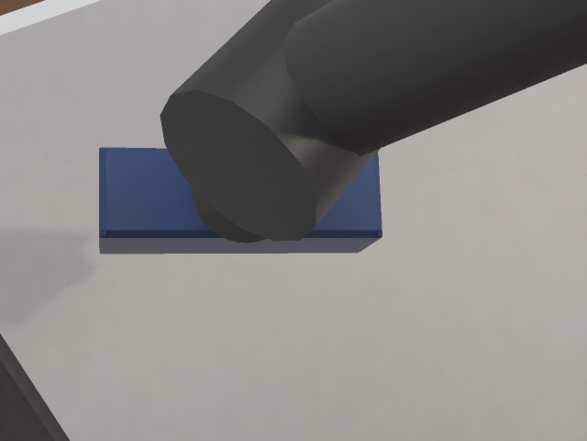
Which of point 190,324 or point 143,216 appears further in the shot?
point 190,324

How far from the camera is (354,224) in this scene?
46.4 centimetres

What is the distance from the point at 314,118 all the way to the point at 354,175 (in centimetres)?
3.1

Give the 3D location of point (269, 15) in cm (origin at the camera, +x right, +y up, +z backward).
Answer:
(-0.8, 6.5, -32.1)

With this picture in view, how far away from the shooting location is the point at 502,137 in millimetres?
691

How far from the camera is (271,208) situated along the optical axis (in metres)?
0.320

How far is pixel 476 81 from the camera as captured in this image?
265mm

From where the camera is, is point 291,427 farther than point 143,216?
Yes

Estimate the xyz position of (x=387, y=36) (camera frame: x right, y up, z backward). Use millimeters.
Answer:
(25, 50, -271)

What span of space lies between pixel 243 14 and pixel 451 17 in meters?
0.327

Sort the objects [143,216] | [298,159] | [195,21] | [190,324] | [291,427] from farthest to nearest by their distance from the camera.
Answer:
1. [291,427]
2. [190,324]
3. [195,21]
4. [143,216]
5. [298,159]

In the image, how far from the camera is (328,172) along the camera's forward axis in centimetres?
30.3

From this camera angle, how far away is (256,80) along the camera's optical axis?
29.7 cm

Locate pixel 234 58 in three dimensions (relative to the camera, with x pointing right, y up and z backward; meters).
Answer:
(-0.018, 0.049, -0.306)

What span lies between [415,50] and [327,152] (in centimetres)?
4.8

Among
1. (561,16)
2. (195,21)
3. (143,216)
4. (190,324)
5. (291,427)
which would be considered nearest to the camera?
(561,16)

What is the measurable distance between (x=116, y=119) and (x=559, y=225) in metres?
0.361

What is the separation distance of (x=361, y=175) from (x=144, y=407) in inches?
14.32

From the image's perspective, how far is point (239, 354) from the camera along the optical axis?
2.475ft

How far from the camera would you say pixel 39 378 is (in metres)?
0.708

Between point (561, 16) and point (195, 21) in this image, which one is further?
point (195, 21)

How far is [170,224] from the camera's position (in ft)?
1.471

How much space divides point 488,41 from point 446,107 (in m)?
0.029
